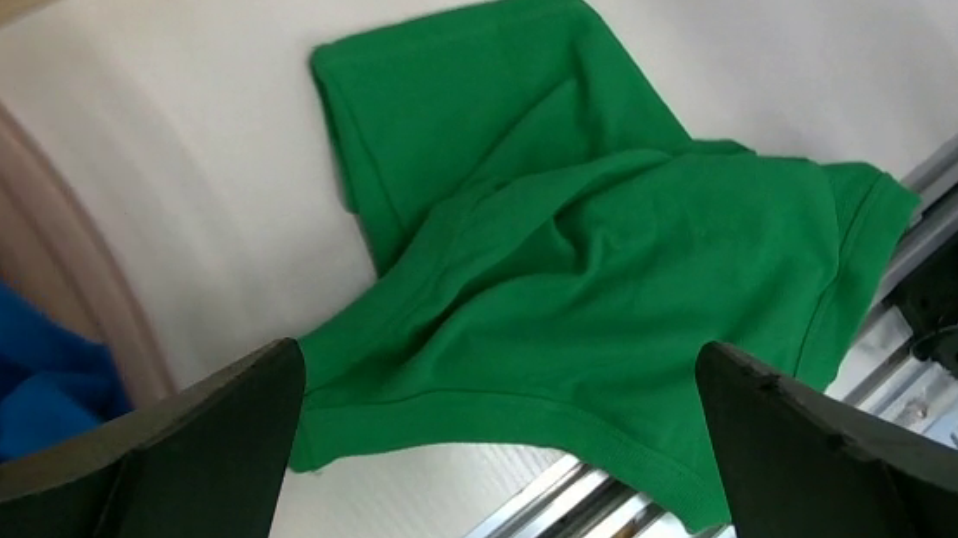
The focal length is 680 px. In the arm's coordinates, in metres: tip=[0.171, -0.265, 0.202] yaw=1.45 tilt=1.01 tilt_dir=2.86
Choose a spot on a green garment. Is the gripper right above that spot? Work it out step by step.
Green garment: at (564, 244)
Going straight down, the gripper lands at: (424, 360)
Error right in the picture ≈ 0.065 m
Error up in the picture ≈ 0.055 m
Picture right, in the arm's axes = (cos(yaw), sin(yaw)) = (cos(1.45), sin(1.45)) = (0.121, 0.993)
Picture up, in the arm's axes = (-sin(yaw), cos(yaw)) = (-0.993, 0.121)
Move = error right × picture right + error up × picture up = 0.065 × (0.121, 0.993) + 0.055 × (-0.993, 0.121) = (-0.047, 0.071) m
Goal = tip + move = (0.171, -0.265) + (-0.047, 0.071) = (0.124, -0.194) m
Length of the move = √((-0.047)² + 0.071²) = 0.085 m
Lined up (within 0.02 m)? 0.085 ≥ 0.02, so no
